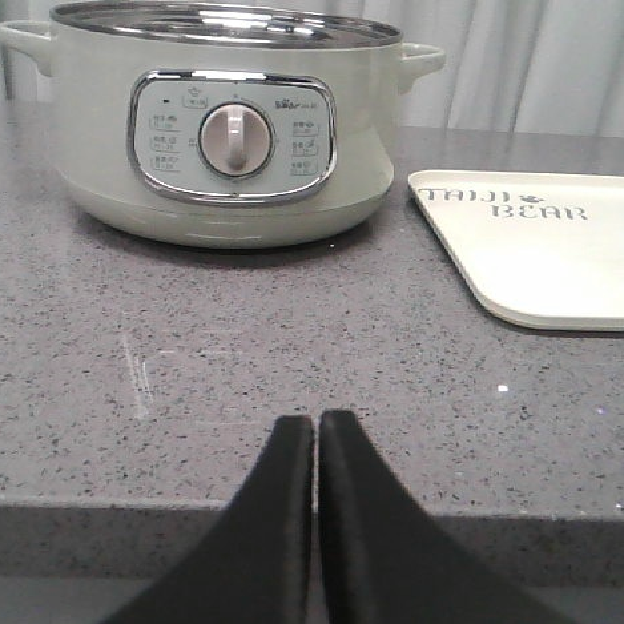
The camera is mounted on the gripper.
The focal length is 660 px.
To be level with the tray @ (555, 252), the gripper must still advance 34 cm.
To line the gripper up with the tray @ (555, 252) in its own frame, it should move 18 cm to the right and 7 cm down.
